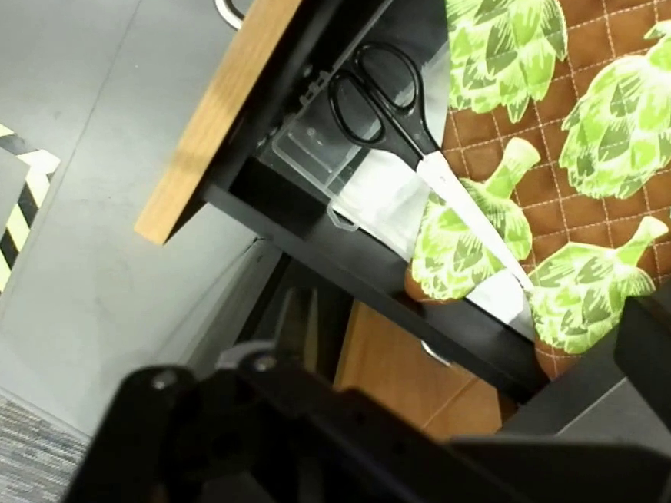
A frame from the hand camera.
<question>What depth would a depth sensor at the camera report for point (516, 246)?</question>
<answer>around 0.323 m</answer>
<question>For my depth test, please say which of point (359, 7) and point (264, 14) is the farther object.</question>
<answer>point (359, 7)</answer>
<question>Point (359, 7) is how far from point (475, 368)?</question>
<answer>around 0.231 m</answer>
